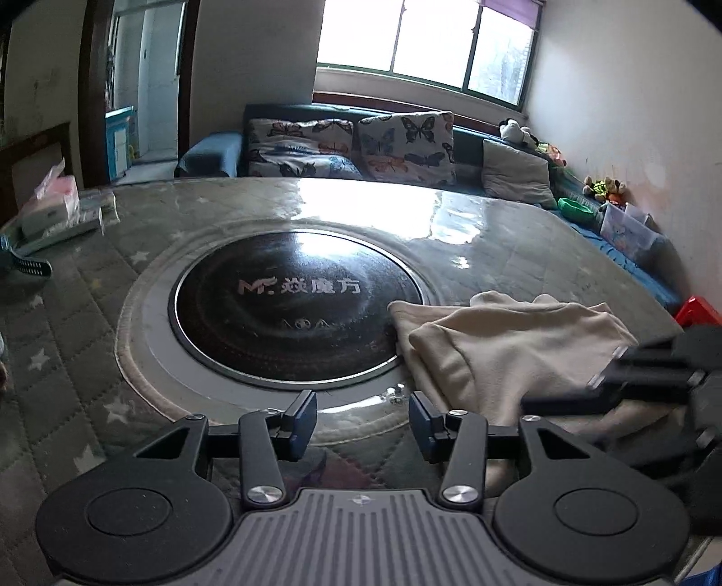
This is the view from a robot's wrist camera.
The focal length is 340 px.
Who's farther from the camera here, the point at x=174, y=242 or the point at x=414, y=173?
point at x=414, y=173
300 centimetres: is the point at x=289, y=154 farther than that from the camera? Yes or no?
no
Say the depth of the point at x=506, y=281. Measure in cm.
37.1
